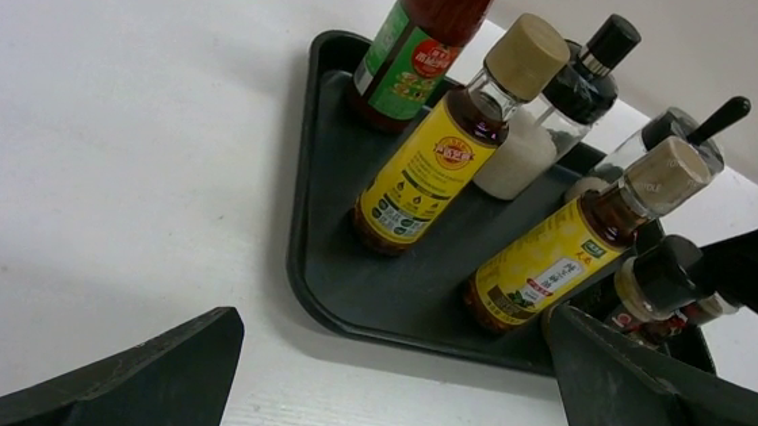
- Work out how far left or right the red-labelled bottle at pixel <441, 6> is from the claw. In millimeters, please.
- About 23 mm to the right, I think.
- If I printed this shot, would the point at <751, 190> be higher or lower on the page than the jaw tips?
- The point at <751, 190> is higher in the shot.
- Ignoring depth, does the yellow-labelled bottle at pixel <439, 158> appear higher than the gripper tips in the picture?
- Yes.
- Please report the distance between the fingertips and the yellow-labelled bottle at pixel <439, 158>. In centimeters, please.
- About 12.9 cm.
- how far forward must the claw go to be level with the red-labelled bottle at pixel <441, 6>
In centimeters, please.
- It's 22.3 cm.
